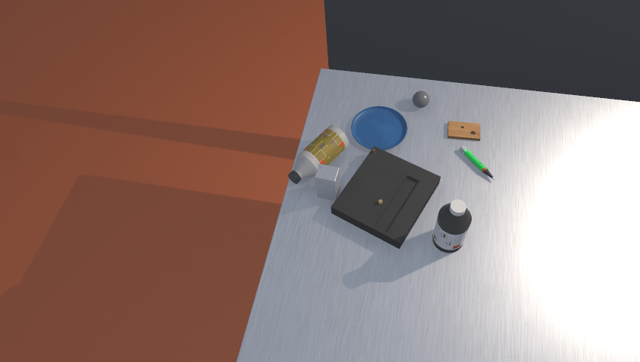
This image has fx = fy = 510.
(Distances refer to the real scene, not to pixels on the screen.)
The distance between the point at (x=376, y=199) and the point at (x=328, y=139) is 0.18 metres.
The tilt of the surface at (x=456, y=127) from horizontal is 1°.
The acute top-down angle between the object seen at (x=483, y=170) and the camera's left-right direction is 57°.
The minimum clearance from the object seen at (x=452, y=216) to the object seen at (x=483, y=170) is 0.16 metres.
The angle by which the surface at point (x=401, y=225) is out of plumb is 90°.
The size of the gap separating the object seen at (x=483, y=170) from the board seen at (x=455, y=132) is 0.03 metres.
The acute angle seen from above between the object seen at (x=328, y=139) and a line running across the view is 48°.
